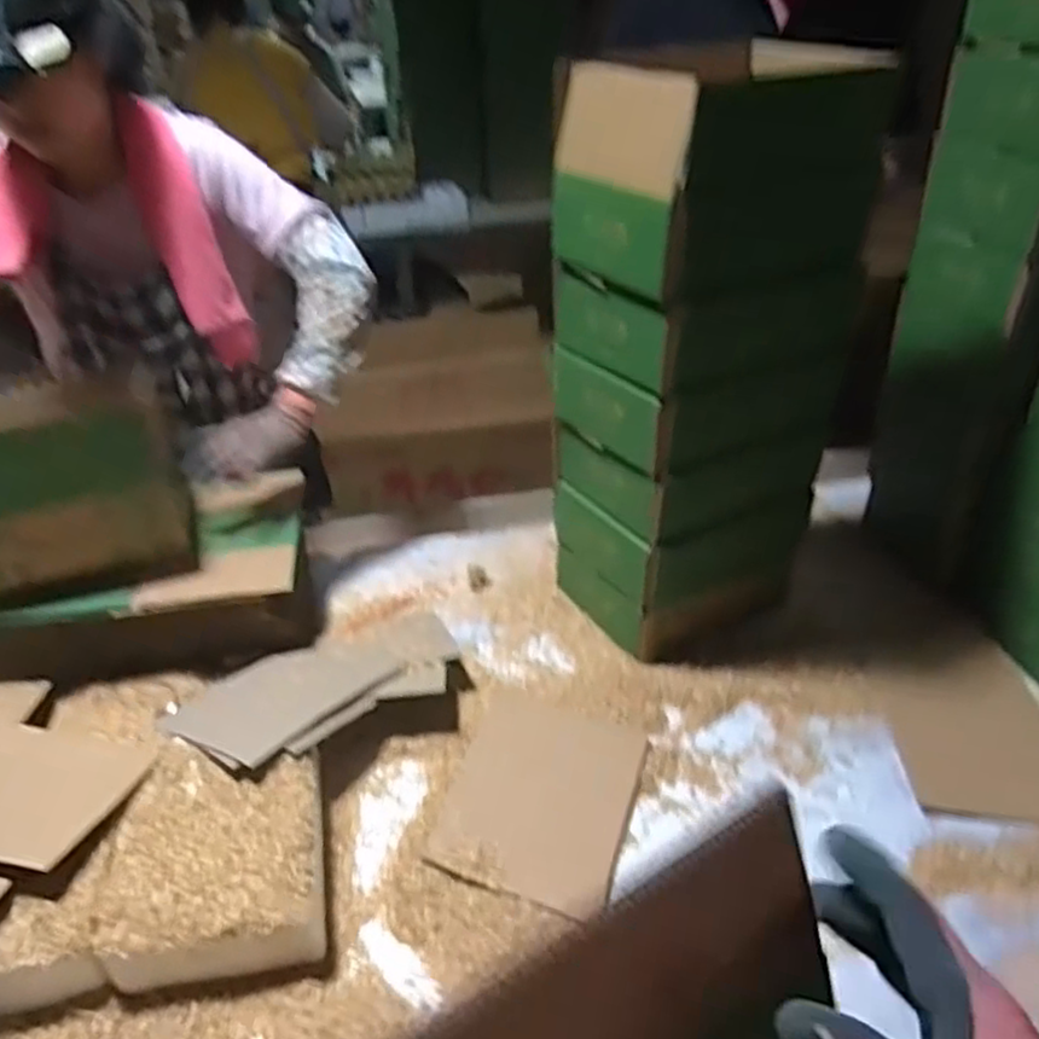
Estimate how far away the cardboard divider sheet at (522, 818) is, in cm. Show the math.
Opposite edges: (574, 709), (508, 894)
Real size ≈ 20.9 cm
Size in pixels = √((574 − 508)² + (894 − 709)²) = 196 px
Focal length ≈ 820 px
Distance = focal length × real size ÷ size in pixels = 820 × 20.9 ÷ 196 = 87.4 cm
